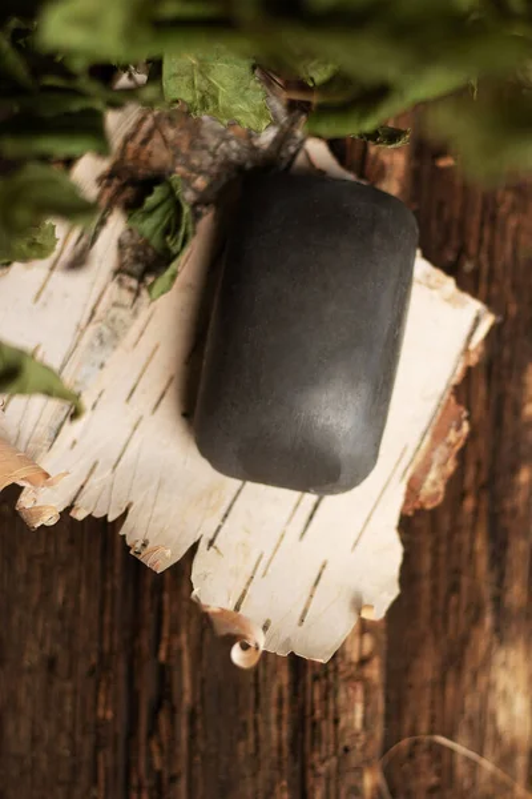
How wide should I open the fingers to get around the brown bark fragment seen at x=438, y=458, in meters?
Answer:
Something like 0.011 m.
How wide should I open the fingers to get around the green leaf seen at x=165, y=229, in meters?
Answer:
Something like 0.017 m.
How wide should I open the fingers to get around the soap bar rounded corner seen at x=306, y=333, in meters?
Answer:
Something like 0.049 m.
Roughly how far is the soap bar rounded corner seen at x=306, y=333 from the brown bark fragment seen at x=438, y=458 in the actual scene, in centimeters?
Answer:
Straight line: 7.3 cm.
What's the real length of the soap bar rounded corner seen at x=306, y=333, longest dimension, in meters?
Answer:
It's about 0.081 m long.
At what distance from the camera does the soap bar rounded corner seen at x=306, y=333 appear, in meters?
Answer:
0.311 m.
